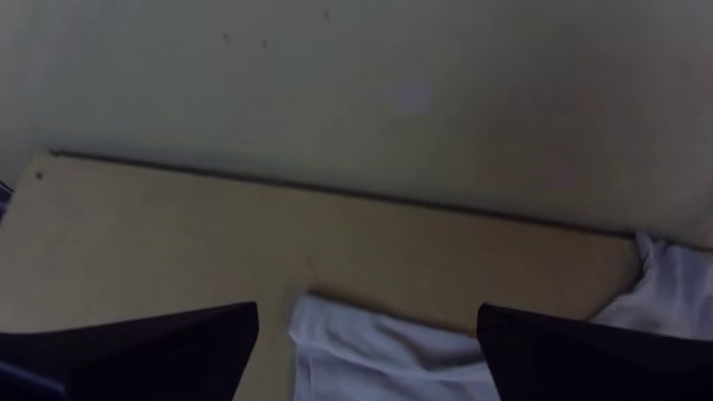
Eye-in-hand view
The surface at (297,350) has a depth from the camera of 0.283 metres.
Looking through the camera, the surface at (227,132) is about 0.335 metres away.
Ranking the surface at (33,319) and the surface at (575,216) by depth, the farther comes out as the surface at (575,216).
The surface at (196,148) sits 0.350 metres from the camera.
